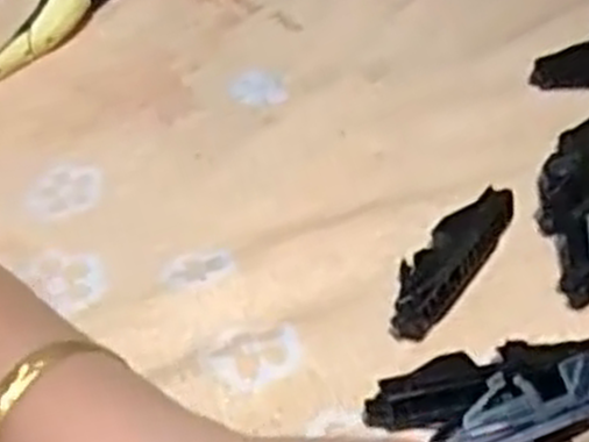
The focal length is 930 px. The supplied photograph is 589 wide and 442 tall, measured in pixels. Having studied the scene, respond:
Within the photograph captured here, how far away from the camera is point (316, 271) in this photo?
14.87 inches

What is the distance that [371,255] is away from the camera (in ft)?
1.26

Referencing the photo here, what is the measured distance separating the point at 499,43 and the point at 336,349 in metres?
0.22

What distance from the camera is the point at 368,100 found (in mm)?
467

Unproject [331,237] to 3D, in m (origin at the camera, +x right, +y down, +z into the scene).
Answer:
(0.014, 0.006, 0.392)

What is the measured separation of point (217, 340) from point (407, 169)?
13.0cm

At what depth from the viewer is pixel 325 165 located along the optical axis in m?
0.43

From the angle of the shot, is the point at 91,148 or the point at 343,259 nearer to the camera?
the point at 343,259

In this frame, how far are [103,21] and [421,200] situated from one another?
0.23 m

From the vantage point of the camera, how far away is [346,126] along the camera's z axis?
0.45 metres

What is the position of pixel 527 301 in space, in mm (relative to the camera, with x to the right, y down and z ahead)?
(86, 29, 367)

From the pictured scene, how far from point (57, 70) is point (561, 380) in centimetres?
30.8

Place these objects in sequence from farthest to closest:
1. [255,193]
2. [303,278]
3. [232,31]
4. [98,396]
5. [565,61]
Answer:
[232,31] → [565,61] → [255,193] → [303,278] → [98,396]

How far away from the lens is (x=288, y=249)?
386 millimetres

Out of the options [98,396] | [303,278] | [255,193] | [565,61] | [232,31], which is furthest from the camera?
[232,31]

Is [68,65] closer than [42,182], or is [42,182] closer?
[42,182]

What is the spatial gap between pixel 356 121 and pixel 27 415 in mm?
255

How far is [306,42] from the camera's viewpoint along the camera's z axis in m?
0.51

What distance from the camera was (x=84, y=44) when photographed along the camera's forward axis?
511 millimetres

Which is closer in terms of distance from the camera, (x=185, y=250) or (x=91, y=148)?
(x=185, y=250)

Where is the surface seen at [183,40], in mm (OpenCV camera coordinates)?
(-62, -101, 510)

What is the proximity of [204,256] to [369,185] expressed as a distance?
83mm

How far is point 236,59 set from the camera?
49.5cm
